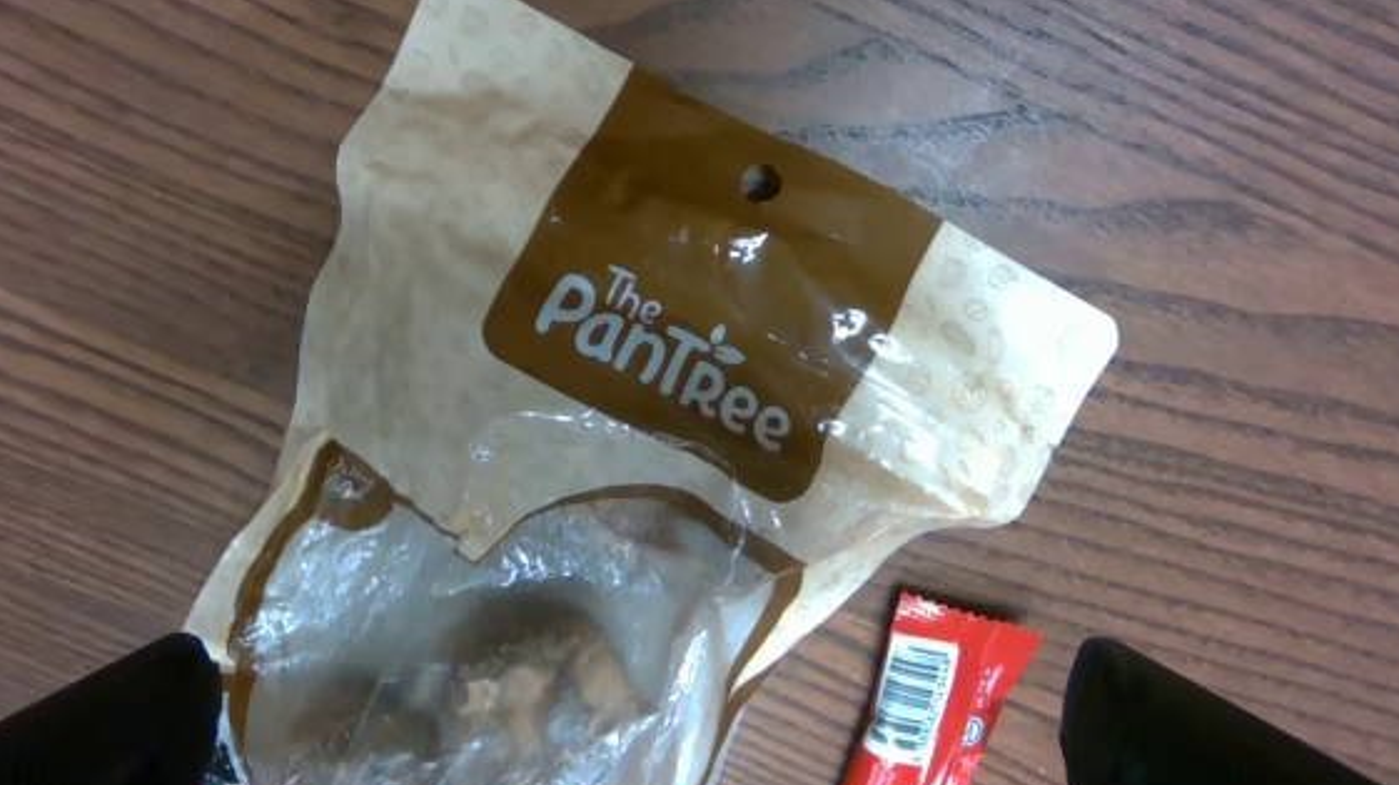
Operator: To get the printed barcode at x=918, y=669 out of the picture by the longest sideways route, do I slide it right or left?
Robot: left
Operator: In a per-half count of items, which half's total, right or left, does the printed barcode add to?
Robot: right
